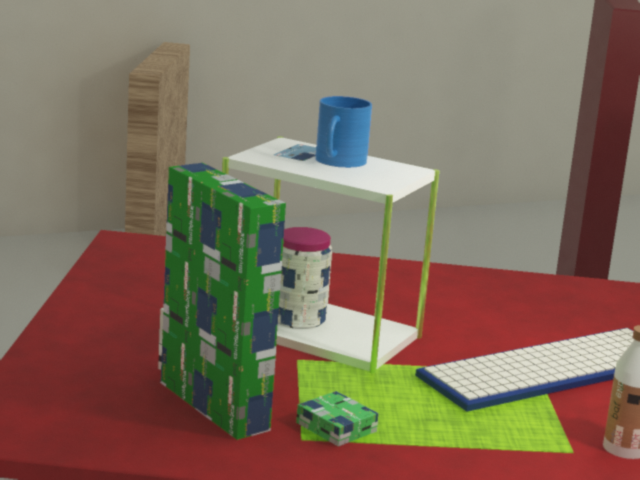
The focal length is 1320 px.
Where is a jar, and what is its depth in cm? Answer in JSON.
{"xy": [304, 278], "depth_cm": 206.6}
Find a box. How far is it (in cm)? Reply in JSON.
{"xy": [337, 418], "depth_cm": 178.4}
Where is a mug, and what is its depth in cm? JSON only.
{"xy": [343, 131], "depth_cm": 200.9}
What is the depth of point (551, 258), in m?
4.56
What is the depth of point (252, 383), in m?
1.75
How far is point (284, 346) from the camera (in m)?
2.07
